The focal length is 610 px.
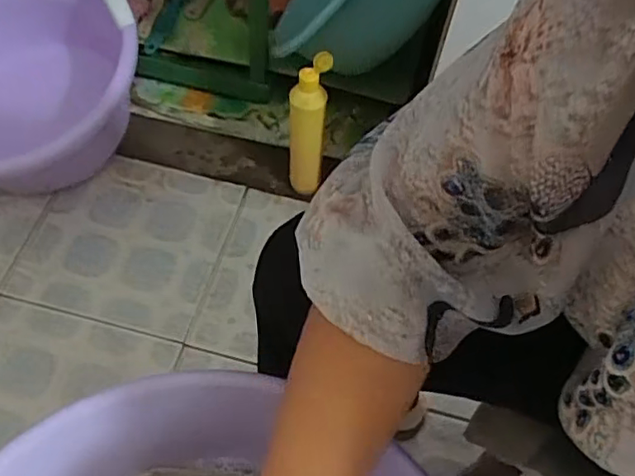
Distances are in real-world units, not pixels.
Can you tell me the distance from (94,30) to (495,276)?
0.87m

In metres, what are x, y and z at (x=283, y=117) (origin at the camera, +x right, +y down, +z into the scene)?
(-0.061, -0.212, 1.119)

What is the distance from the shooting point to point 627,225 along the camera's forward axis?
0.927 ft

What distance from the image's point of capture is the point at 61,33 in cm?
103.9

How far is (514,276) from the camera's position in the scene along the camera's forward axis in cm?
34.6

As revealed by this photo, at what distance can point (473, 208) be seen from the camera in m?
0.31

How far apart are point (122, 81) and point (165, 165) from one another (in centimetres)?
16.0

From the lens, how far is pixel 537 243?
0.29 m

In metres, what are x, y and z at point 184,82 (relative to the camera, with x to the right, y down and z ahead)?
(-0.239, -0.276, 1.127)

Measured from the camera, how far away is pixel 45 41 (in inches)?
41.24

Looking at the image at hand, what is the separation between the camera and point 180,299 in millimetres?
916

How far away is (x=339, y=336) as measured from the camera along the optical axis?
0.33 metres

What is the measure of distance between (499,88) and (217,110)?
0.89m

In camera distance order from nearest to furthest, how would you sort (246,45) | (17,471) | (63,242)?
(17,471) < (63,242) < (246,45)

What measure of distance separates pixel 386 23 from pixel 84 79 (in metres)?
0.51

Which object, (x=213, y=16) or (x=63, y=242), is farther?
(x=213, y=16)

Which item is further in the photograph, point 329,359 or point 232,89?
point 232,89

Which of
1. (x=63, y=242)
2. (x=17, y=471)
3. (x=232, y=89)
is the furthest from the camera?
(x=232, y=89)

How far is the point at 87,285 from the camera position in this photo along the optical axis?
0.92 meters

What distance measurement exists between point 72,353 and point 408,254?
0.69 metres

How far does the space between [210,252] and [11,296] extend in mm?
300

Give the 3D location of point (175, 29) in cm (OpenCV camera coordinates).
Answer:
(-25.9, -37.5, 115.3)

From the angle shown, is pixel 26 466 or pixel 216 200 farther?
pixel 216 200
